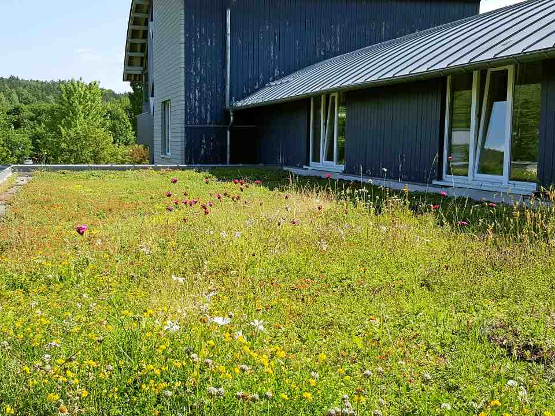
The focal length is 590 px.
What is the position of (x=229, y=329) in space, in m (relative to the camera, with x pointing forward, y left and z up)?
(3.18, 0.26, -0.65)

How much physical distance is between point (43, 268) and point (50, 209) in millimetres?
3484

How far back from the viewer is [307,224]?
5904mm

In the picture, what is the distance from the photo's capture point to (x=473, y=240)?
535 cm

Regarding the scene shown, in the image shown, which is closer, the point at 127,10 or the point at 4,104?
the point at 127,10

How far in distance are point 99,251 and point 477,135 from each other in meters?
6.06

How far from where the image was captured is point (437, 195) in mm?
8774

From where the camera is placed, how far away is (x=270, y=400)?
2422mm

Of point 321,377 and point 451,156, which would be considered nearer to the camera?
point 321,377

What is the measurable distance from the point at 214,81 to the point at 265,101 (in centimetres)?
384

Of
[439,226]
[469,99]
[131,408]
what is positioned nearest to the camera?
[131,408]

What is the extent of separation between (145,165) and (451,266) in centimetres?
1353

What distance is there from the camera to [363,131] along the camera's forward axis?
469 inches

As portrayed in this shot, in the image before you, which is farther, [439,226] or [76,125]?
[76,125]

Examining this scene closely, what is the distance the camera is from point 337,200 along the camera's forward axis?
25.7 feet

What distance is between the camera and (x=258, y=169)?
15.5 metres

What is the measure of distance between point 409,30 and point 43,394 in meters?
18.7

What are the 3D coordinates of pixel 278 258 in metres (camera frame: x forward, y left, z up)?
(4.78, 0.00, -0.41)

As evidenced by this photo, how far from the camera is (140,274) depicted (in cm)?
442

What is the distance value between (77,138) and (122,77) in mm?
5505

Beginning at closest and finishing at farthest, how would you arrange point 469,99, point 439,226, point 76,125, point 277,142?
1. point 439,226
2. point 469,99
3. point 277,142
4. point 76,125

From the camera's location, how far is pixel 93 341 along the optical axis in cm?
288

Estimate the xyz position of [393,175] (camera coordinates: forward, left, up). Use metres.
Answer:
(11.01, -2.13, 0.59)
